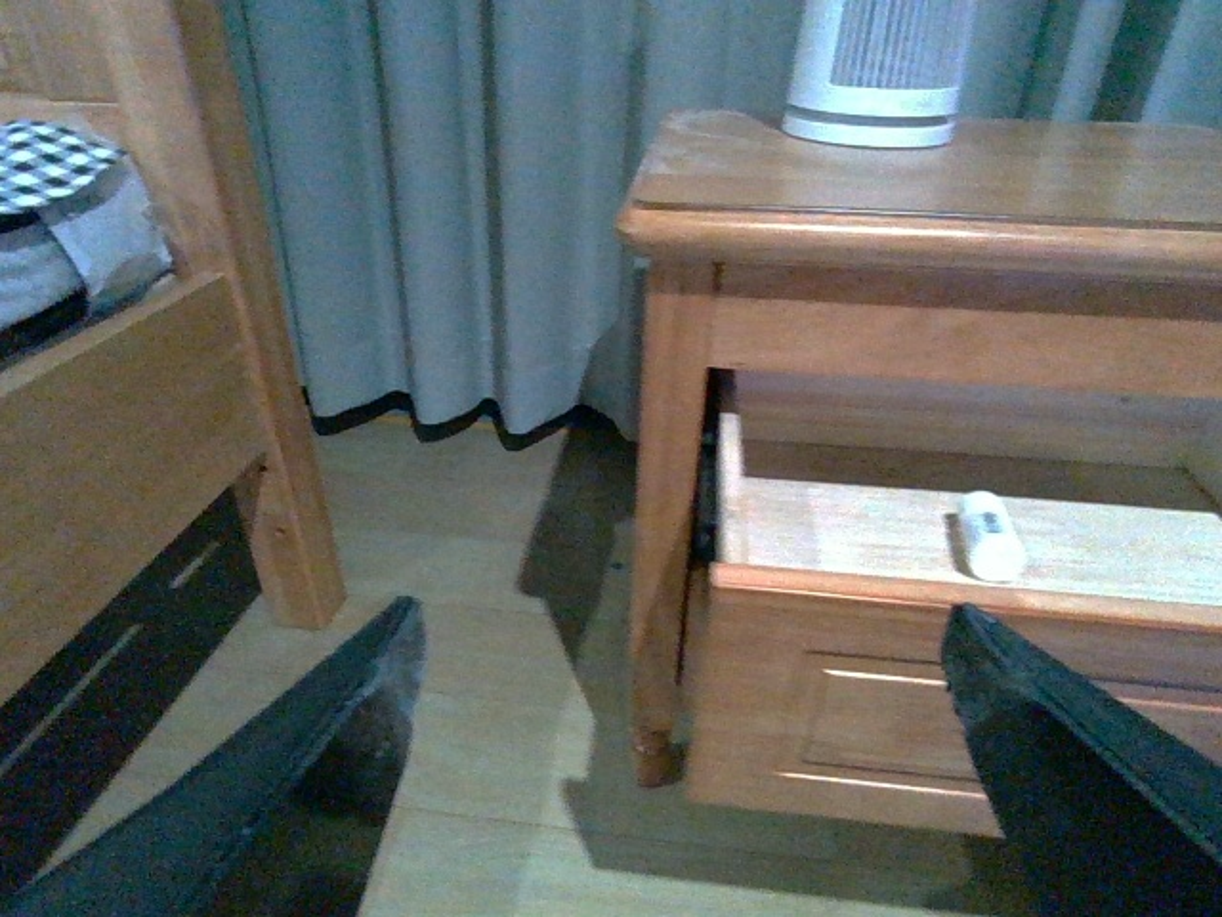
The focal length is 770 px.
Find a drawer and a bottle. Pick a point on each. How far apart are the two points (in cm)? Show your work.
Drawer: at (917, 671), depth ~ 33.4 cm
Bottle: at (991, 535), depth ~ 46.5 cm
Difference in the image plane ~ 11.0 cm
Depth difference = 46.5 - 33.4 = 13.1 cm
Total distance = sqrt(difference in the image plane**2 + depth difference**2) = sqrt(11.0**2 + 13.1**2) = 17.1 cm
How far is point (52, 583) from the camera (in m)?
0.448
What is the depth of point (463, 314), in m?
1.060
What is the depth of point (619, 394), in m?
1.059
